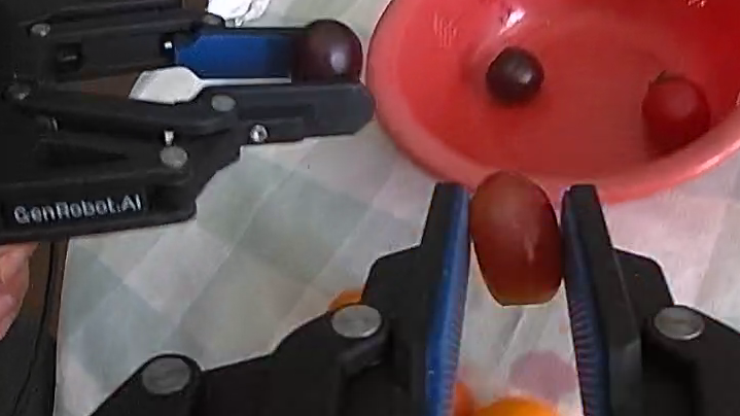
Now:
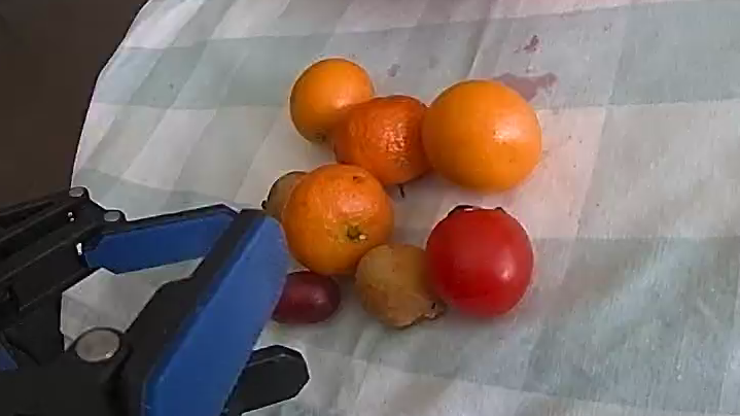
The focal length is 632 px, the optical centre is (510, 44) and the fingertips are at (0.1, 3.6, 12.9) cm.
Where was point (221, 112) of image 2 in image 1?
[239, 256]
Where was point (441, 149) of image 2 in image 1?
out of view
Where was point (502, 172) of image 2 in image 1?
out of view
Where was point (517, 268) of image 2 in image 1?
out of view
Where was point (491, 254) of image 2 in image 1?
out of view
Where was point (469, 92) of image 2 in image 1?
out of view
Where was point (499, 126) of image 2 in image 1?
out of view
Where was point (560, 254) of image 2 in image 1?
out of view
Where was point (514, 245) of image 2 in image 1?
out of view
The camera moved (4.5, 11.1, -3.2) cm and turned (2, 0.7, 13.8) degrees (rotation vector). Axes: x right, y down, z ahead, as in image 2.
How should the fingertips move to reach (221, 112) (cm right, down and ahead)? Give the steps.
Match in image 1: (239, 256)
Lens distortion: too large to triangulate
Estimated depth ≈ 31.3 cm
Right of the camera ≈ -15.5 cm
Down from the camera ≈ 3.7 cm
Offset = (right, down, depth) - fingertips = (-15.5, 3.7, 31.3) - (0.1, 3.6, 12.9) = (-15.6, 0.1, 18.4) cm
Between the fingers? no
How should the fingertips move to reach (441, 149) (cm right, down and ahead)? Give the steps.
Match in image 1: out of view, so can't triangulate
Estimated depth ≈ 20.6 cm
Right of the camera = (x - centre x) · depth / focal length = (441 - 510) · 20.6 / 632 = -2.2 cm
Down from the camera = (y - centre y) · depth / focal length = (149 - 44) · 20.6 / 632 = 3.4 cm
Offset = (right, down, depth) - fingertips = (-2.2, 3.4, 20.6) - (0.1, 3.6, 12.9) = (-2.3, -0.2, 7.7) cm
Between the fingers? no
